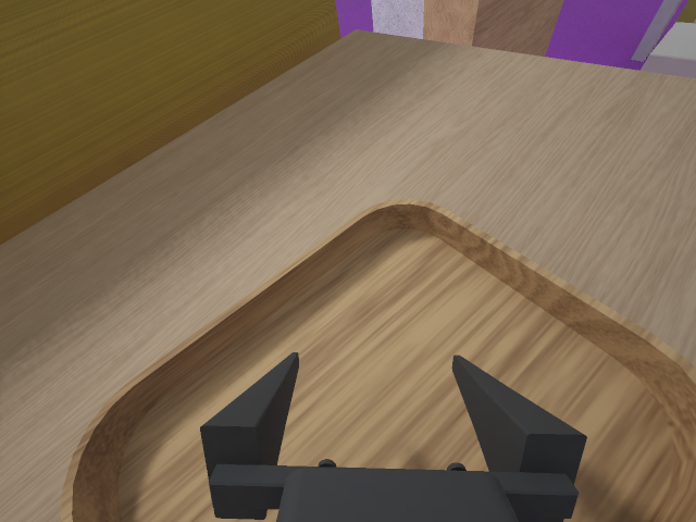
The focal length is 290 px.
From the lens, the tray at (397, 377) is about 185 millimeters away.
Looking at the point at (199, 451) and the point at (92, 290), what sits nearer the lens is the point at (199, 451).
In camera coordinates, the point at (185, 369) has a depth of 202 millimeters.
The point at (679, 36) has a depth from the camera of 1202 millimeters.
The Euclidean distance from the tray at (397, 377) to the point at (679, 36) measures 1967 millimeters.
